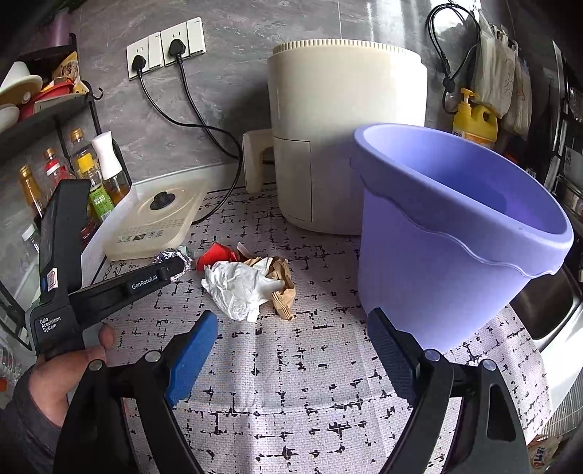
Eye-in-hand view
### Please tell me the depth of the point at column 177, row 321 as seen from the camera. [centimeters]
22.6

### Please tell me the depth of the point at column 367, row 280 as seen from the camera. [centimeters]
18.7

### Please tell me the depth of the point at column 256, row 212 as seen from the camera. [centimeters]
37.7

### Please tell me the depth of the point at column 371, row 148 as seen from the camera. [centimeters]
11.2

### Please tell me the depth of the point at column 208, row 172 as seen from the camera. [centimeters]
44.3

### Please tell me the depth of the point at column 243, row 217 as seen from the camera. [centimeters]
36.8

